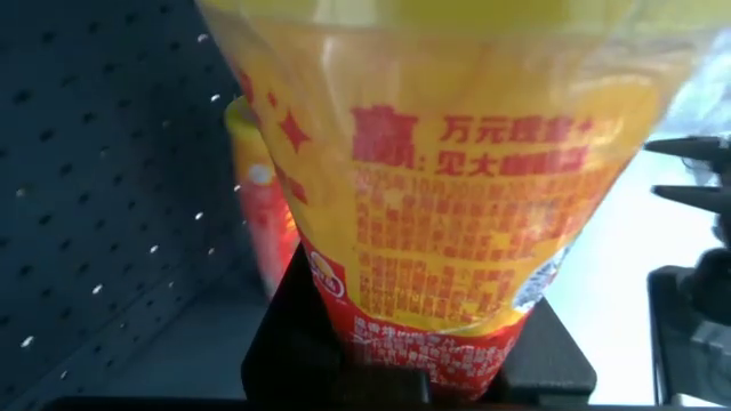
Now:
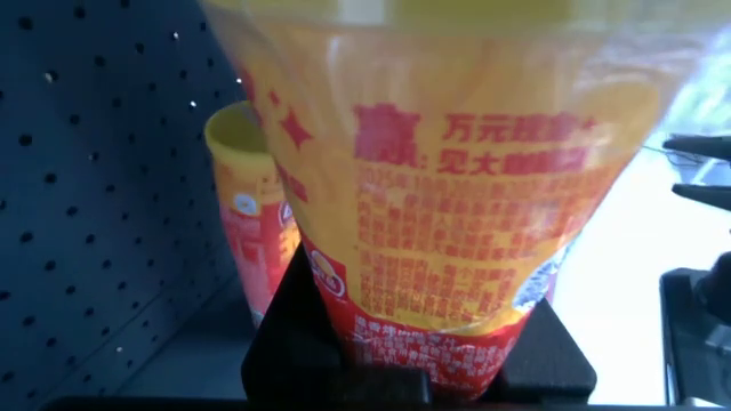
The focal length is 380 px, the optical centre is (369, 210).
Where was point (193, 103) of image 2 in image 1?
[217, 92]
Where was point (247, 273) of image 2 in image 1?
[259, 239]
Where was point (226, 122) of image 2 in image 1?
[244, 105]
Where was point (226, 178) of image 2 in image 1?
[244, 151]
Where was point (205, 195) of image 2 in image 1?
[226, 173]
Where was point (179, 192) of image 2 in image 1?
[205, 168]
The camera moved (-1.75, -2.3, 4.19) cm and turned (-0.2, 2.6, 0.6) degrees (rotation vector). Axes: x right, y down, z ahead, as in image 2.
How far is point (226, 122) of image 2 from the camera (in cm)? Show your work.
Match in image 1: (244, 105)
Lens distortion: small
With the camera's turn undone = (244, 105) rotated by (0.2, -2.6, -0.6) degrees = (223, 103)
Disparity in y = 103 - 122 = -19 px
Pixels from centre = 103 - 210 = -107 px
Depth = (focal length * move down - pixels from centre * move ahead) / disparity = (380 * (-2.3) - (-107) * 4.19) / (-19) = (-874 - (-448.33)) / (-19) = -425.67 / (-19) = 22.4 cm
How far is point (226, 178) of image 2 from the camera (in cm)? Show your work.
Match in image 1: (244, 151)
Lens distortion: small
With the camera's turn undone = (244, 151) rotated by (0.2, -2.6, -0.6) degrees = (224, 150)
Disparity in y = 150 - 178 = -28 px
Pixels from centre = 150 - 210 = -60 px
Depth = (focal length * move down - pixels from centre * move ahead) / disparity = (380 * (-2.3) - (-60) * 4.19) / (-28) = (-874 - (-251.4)) / (-28) = -622.6 / (-28) = 22.2 cm
